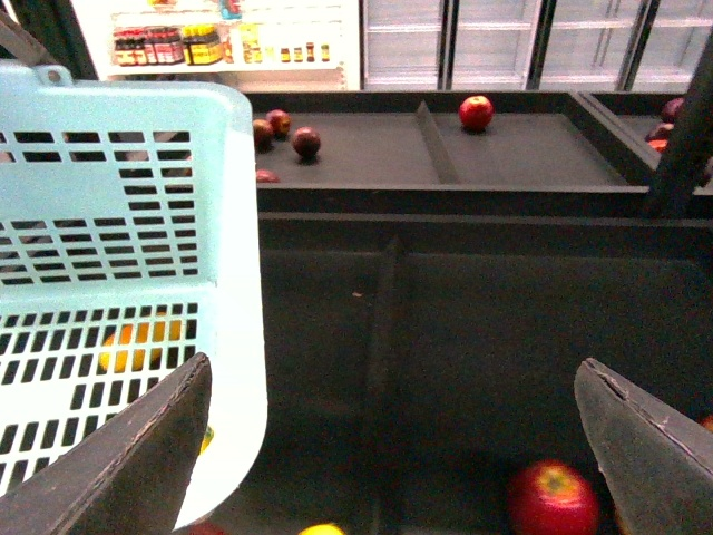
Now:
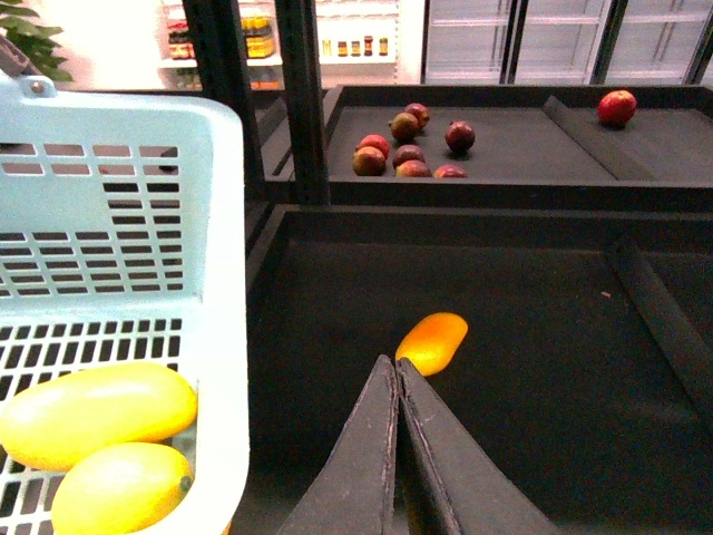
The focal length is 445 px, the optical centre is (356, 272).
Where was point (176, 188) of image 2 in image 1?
[189, 173]
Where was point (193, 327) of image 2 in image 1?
[209, 310]
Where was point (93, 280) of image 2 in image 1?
[111, 266]
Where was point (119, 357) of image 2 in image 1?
[139, 340]
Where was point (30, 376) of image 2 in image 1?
[55, 359]
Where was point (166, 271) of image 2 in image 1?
[181, 256]
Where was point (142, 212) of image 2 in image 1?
[156, 197]
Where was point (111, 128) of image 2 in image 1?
[126, 115]
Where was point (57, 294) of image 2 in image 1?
[78, 281]
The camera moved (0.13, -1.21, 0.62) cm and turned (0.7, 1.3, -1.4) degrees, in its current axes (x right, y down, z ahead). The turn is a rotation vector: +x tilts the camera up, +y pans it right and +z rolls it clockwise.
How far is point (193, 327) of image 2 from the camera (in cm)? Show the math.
Same point in image 1: (209, 310)
Lens distortion: small
Without the rotation = (209, 310) rotated by (-0.7, -1.3, 1.4) degrees = (197, 312)
Parallax in y = 312 - 327 = -15 px
Pixels from centre = 312 - 272 = 40 px
Depth = (focal length × move down - pixels from centre × move ahead) / parallax = (445 × (-1.21) - 40 × 0.62) / (-15) = (-538.45 - 24.8) / (-15) = -563.25 / (-15) = 37.5 cm
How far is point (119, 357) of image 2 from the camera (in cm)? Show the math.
Same point in image 1: (139, 340)
Lens distortion: small
Without the rotation = (139, 340) rotated by (-0.7, -1.3, 1.4) degrees = (124, 341)
Parallax in y = 341 - 357 = -16 px
Pixels from centre = 341 - 272 = 69 px
Depth = (focal length × move down - pixels from centre × move ahead) / parallax = (445 × (-1.21) - 69 × 0.62) / (-16) = (-538.45 - 42.78) / (-16) = -581.23 / (-16) = 36.3 cm
